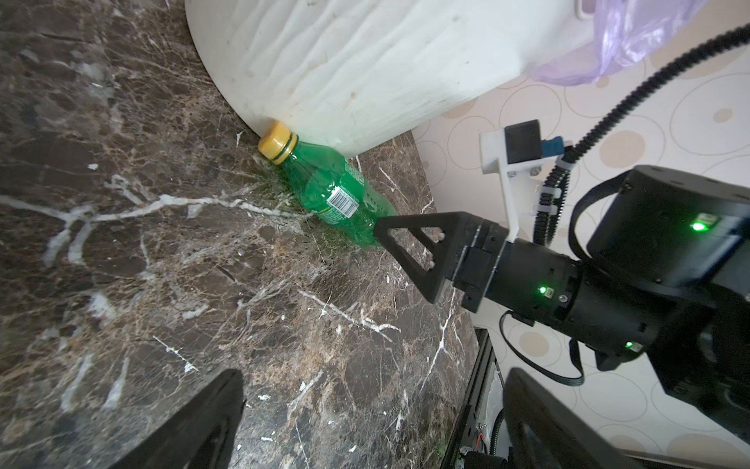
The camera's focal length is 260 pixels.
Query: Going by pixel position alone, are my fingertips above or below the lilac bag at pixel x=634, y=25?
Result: Below.
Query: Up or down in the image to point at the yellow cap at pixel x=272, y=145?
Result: up
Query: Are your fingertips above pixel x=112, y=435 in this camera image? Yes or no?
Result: Yes.
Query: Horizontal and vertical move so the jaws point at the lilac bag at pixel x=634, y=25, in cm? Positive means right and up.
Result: 14.3, 11.9
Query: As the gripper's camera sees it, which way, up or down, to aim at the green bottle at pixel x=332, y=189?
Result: up
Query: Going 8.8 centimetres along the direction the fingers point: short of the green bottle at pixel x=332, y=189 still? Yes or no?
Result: Yes.
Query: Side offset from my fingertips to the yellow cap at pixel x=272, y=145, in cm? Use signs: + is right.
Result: -7.9
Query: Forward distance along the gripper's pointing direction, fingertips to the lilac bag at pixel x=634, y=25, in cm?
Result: 11.0
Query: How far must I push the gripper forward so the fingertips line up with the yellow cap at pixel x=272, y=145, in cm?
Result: 16.2
